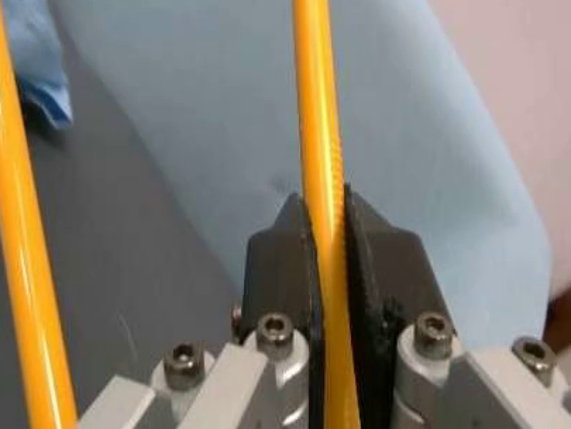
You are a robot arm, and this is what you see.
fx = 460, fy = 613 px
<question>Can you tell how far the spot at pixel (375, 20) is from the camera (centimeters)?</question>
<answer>53 cm.</answer>
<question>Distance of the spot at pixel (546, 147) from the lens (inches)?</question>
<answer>24 in.</answer>
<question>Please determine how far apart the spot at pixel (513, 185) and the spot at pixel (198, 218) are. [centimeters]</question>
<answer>40 cm.</answer>
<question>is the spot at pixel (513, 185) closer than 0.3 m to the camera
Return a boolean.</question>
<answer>False</answer>
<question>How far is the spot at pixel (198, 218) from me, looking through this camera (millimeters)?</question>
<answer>618 mm.</answer>
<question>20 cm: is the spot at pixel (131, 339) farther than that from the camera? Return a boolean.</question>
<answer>True</answer>
